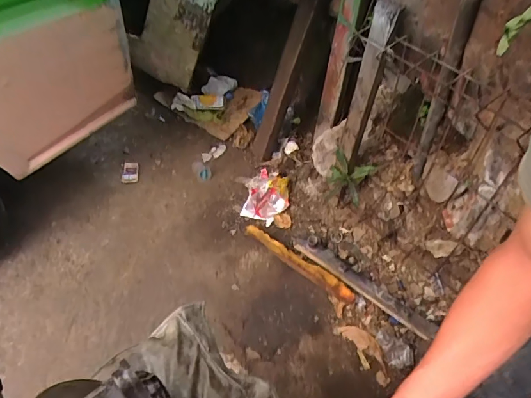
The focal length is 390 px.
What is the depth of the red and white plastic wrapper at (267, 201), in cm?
148.6
